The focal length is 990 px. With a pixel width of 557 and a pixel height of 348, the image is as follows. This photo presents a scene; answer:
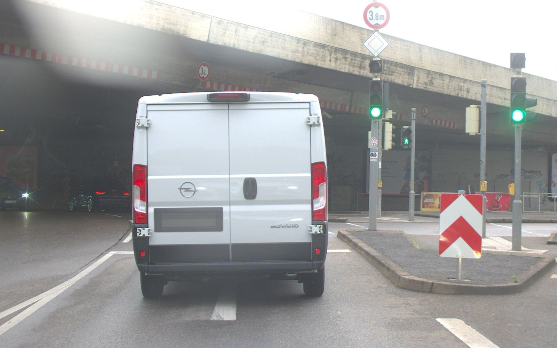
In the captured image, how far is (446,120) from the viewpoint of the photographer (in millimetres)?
44802

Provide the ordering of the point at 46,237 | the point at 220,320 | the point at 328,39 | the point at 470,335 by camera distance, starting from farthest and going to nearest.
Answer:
the point at 328,39 → the point at 46,237 → the point at 220,320 → the point at 470,335

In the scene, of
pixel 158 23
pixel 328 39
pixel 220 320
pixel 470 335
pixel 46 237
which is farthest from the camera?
pixel 328 39

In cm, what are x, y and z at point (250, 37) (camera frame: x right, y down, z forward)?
(-80, -409, 3078)

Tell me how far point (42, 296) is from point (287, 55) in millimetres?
21916

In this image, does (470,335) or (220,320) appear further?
(220,320)

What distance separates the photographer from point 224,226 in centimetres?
988

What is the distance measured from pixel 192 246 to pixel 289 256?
975 mm

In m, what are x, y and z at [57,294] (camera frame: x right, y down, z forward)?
(-2.48, 1.39, 11.24)

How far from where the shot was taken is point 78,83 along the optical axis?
111ft

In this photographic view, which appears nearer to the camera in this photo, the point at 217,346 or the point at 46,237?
the point at 217,346

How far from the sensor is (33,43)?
27.8 meters

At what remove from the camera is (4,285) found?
472 inches

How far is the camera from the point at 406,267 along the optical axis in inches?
503

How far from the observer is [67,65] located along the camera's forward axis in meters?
29.2

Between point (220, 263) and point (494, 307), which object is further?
point (494, 307)

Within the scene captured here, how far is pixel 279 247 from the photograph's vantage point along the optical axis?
9.90 m

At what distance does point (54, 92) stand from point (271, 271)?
29.9 m

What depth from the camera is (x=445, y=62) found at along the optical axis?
39.6 metres

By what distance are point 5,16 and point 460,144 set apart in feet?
115

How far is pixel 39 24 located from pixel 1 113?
21.5 m

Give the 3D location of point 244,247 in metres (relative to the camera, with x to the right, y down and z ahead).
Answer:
(-0.32, 0.76, 9.89)

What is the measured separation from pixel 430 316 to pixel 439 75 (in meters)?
30.4
